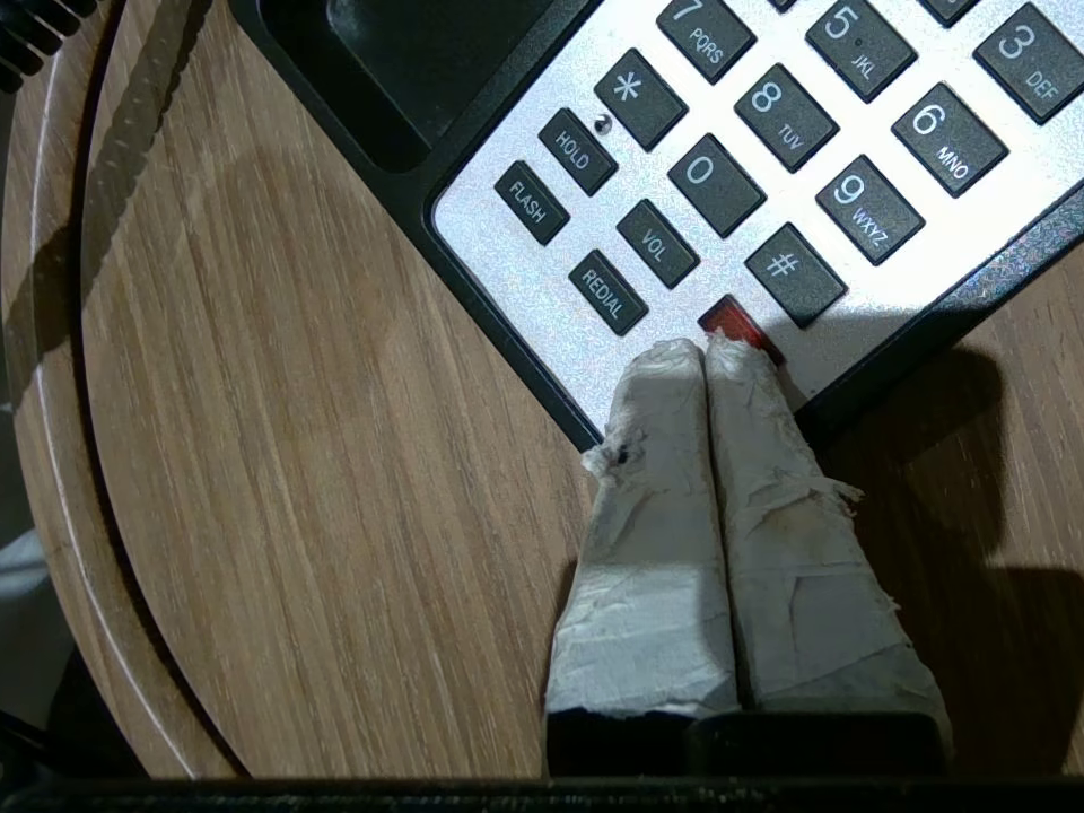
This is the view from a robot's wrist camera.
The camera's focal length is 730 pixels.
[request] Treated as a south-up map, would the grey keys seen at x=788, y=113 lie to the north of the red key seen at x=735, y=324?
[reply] no
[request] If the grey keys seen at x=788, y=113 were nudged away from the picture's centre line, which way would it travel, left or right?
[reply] right
